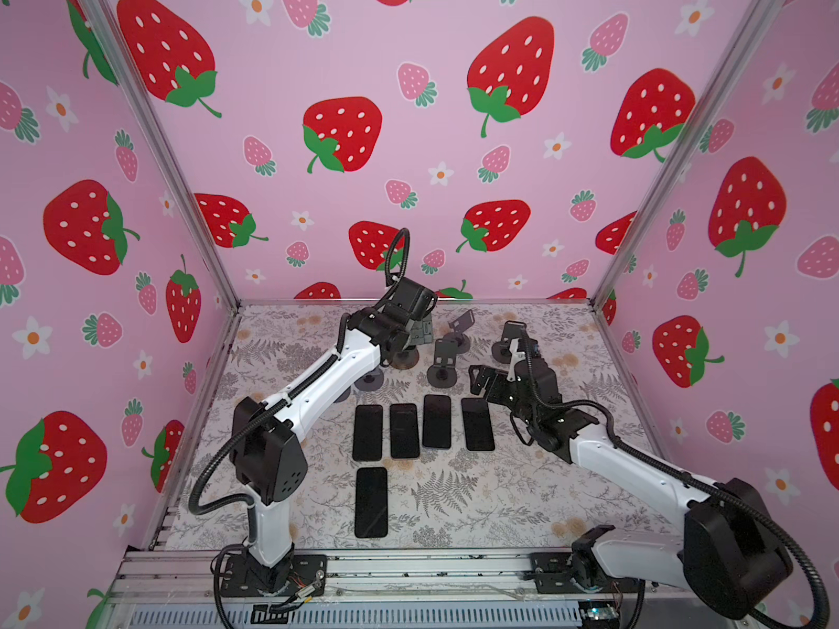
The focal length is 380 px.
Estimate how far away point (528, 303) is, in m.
1.235
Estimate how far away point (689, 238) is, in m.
0.908
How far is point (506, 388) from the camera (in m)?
0.756
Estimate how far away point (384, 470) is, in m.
0.882
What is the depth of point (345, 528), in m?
0.814
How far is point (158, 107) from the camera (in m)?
0.825
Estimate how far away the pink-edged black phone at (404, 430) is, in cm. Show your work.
Real size ≈ 13.8 cm
Edge pixels: (404, 403), (404, 458)
Size in pixels = 458 - 403 = 55 px
Distance = focal length · real size / size in pixels = 380 · 13.8 / 55 = 95.3 cm
